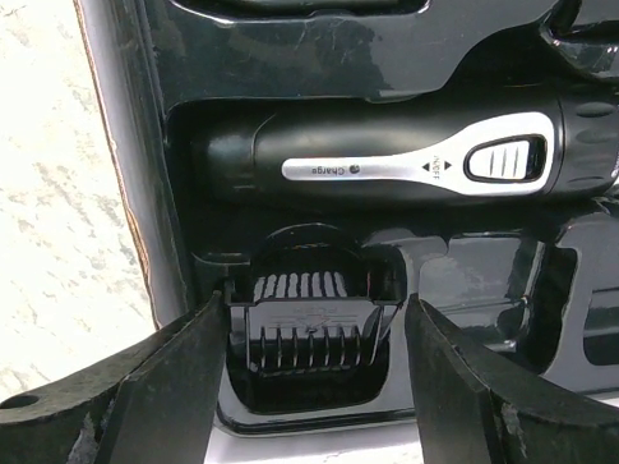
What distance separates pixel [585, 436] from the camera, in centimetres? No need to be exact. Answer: 4 centimetres
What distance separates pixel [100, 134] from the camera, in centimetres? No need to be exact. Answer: 18 centimetres
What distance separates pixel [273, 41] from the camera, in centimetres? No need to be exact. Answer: 12 centimetres
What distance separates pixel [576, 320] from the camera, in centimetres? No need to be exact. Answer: 16 centimetres
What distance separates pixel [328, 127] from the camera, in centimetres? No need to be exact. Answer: 14 centimetres
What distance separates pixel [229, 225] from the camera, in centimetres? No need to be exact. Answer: 15 centimetres
